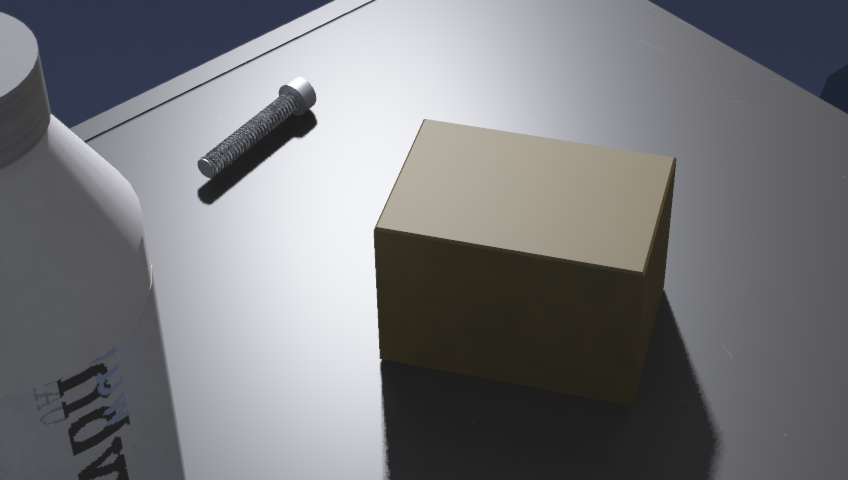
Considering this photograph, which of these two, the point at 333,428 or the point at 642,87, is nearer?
the point at 333,428

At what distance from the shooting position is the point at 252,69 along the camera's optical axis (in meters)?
0.488

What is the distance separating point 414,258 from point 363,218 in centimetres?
6.4

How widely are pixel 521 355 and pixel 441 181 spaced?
4.2cm

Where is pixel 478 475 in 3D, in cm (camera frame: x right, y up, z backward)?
(1.2, -5.0, -37.6)

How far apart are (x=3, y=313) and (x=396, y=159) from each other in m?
0.184

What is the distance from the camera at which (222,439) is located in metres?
0.385

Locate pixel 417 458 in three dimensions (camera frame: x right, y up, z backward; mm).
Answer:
(-1, -47, -380)

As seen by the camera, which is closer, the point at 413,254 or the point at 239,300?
the point at 413,254

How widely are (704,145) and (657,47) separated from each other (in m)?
0.045

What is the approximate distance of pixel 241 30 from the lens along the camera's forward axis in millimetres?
3185

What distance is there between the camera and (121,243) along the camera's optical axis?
300 mm

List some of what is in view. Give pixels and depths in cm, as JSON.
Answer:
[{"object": "bolt", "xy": [259, 125], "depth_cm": 45.8}]

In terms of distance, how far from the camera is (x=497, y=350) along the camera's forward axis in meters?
0.389

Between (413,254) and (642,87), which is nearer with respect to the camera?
(413,254)

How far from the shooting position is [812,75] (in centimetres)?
305.0

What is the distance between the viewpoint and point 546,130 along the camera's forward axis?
0.465 metres

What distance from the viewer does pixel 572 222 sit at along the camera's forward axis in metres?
0.376
